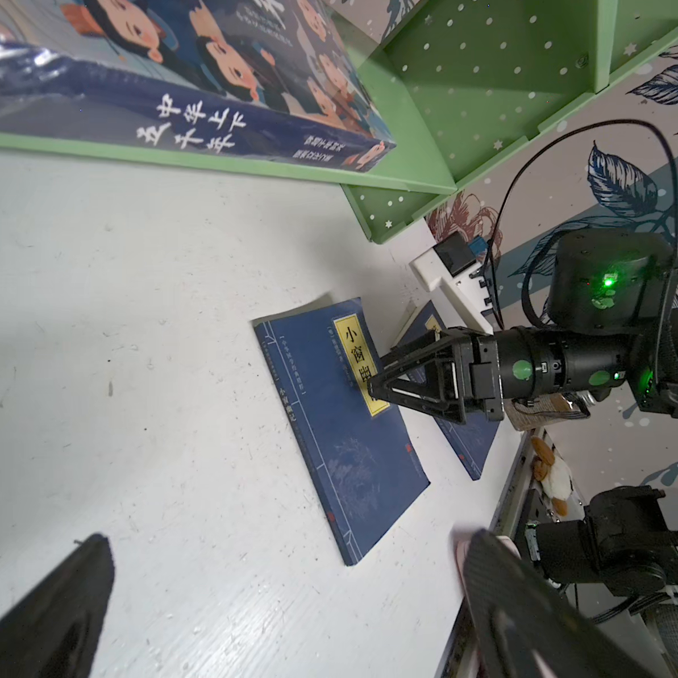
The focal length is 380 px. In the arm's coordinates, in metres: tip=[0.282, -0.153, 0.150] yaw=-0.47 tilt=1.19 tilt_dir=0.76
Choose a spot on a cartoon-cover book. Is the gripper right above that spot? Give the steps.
Cartoon-cover book: at (219, 75)
Where the gripper would land: (92, 581)
Offset right in the image ≈ -0.044 m, after correcting for the viewing angle (in raw pixels, the point is right of the landing spot)
Offset up in the image ≈ 0.135 m
Image right, in the arm's axes = (cos(yaw), sin(yaw)) = (cos(-0.47), sin(-0.47)) = (0.892, -0.453)
Image up, in the arm's axes = (-sin(yaw), cos(yaw)) = (0.453, 0.892)
Move = offset right * image right + offset up * image up = -0.044 * (0.892, -0.453) + 0.135 * (0.453, 0.892) = (0.022, 0.140) m
New position = tip + move = (0.282, -0.153) + (0.022, 0.140) = (0.304, -0.013) m
Distance to move = sqrt(0.022^2 + 0.140^2) = 0.142 m
Lined up (within 0.02 m)? 0.142 >= 0.02, so no
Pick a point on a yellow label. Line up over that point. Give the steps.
Yellow label: at (359, 359)
Where the gripper would land: (92, 581)
Offset right in the image ≈ 0.208 m
Offset up in the image ≈ 0.185 m
Image right, in the arm's axes = (cos(yaw), sin(yaw)) = (cos(-0.47), sin(-0.47)) = (0.892, -0.453)
Image up, in the arm's axes = (-sin(yaw), cos(yaw)) = (0.453, 0.892)
Move = offset right * image right + offset up * image up = 0.208 * (0.892, -0.453) + 0.185 * (0.453, 0.892) = (0.269, 0.071) m
New position = tip + move = (0.282, -0.153) + (0.269, 0.071) = (0.551, -0.082) m
Distance to move = sqrt(0.269^2 + 0.071^2) = 0.278 m
Lined up already (within 0.02 m)? 0.278 >= 0.02, so no
